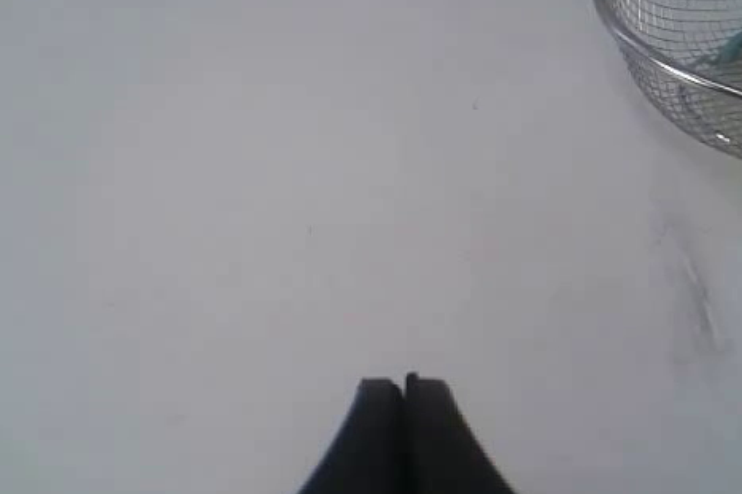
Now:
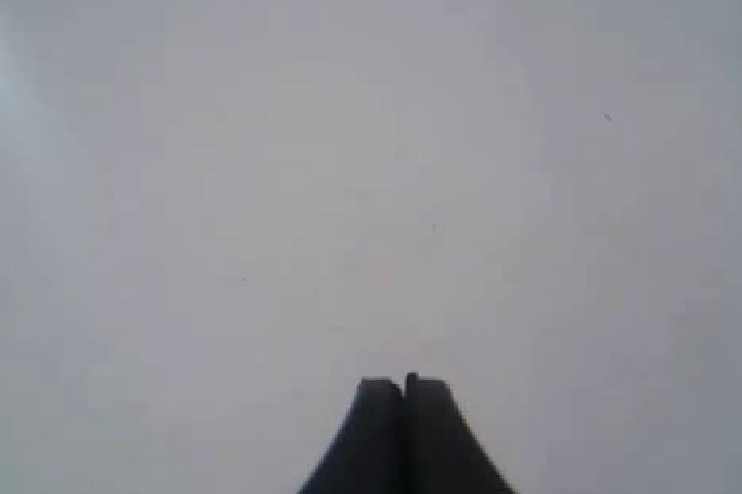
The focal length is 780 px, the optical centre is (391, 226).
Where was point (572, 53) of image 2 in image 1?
[438, 47]
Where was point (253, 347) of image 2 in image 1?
[131, 375]
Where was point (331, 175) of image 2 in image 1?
[204, 189]
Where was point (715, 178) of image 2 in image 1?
[579, 158]
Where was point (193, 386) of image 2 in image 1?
[68, 424]
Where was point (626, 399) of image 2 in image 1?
[508, 381]
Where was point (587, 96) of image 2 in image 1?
[454, 88]
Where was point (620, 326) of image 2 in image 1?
[498, 311]
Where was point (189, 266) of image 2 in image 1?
[58, 298]
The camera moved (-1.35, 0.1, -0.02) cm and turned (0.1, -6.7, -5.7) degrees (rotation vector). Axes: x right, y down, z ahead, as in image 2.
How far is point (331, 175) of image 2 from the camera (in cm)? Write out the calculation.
In image 1: (204, 189)
Lens distortion: small
Without the rotation = (204, 189) rotated by (-0.1, 6.7, 5.7) degrees = (303, 178)
Shift in x = 303 - 331 = -28 px
Pixels from centre = 303 - 391 = -88 px
Depth = (focal length * move right - pixels from centre * move ahead) / shift = (780 * (-1.35) - (-88) * (-0.02)) / (-28) = (-1053 - 1.76) / (-28) = -1054.76 / (-28) = 37.7 cm
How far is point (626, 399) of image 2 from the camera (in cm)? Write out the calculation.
In image 1: (508, 381)
Lens distortion: small
Without the rotation = (508, 381) rotated by (-0.1, 6.7, 5.7) degrees = (587, 402)
Shift in x = 587 - 626 = -39 px
Pixels from centre = 587 - 391 = 196 px
Depth = (focal length * move right - pixels from centre * move ahead) / shift = (780 * (-1.35) - 196 * (-0.02)) / (-39) = (-1053 - (-3.92)) / (-39) = -1049.08 / (-39) = 26.9 cm
